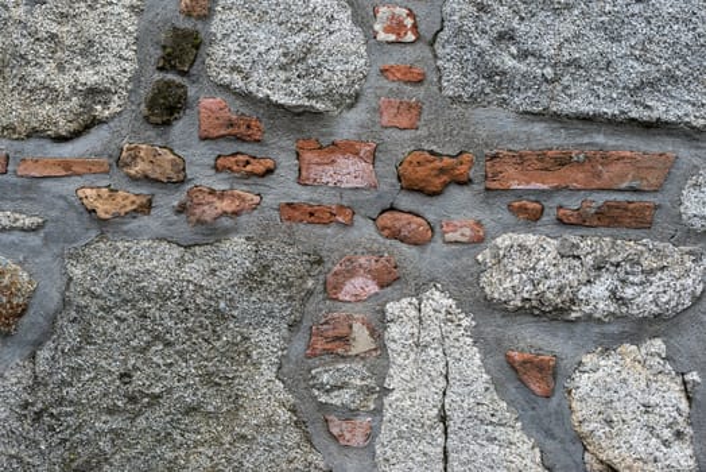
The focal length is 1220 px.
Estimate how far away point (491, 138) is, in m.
1.571
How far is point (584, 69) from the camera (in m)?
1.555
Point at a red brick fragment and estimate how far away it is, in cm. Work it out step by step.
Location: (577, 170)
Opposite edges: (485, 170), (668, 170)
Size in the image = 668 − 485 = 183 px
True size ≈ 23.5 cm
Depth = focal length × true size ÷ size in the image = 1220 × 23.5 ÷ 183 = 156.7 cm
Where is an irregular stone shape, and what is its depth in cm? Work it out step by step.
Location: (590, 277)
Opposite edges: (483, 271), (701, 282)
Size in the image = √((701 − 483)² + (282 − 271)²) = 218 px
True size ≈ 28.0 cm
Depth = focal length × true size ÷ size in the image = 1220 × 28.0 ÷ 218 = 156.7 cm
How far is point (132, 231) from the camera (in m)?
1.577
